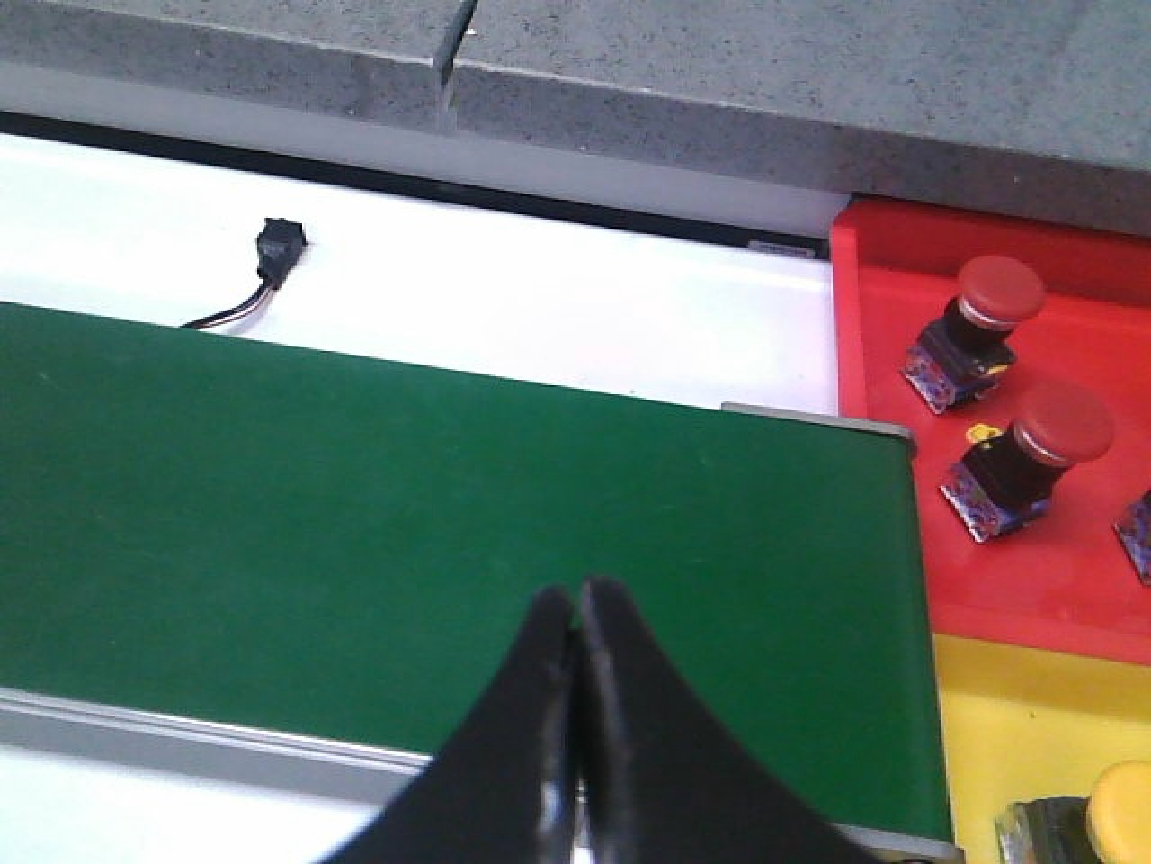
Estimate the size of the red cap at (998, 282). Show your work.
Real span: about 3.4 cm
Endpoints: (984, 256), (1019, 321)
Span in the image = sqrt((1019 - 984)^2 + (321 - 256)^2) = 74 px
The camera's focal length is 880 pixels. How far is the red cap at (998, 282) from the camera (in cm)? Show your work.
Distance = focal length * real span / span in the image = 880 * 3.4 / 74 = 40.4 cm
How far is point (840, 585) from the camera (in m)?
0.313
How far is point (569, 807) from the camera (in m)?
0.069
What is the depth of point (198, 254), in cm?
48.1
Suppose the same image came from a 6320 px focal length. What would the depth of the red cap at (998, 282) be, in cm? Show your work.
Distance = focal length * real span / span in the image = 6320 * 3.4 / 74 = 290.4 cm
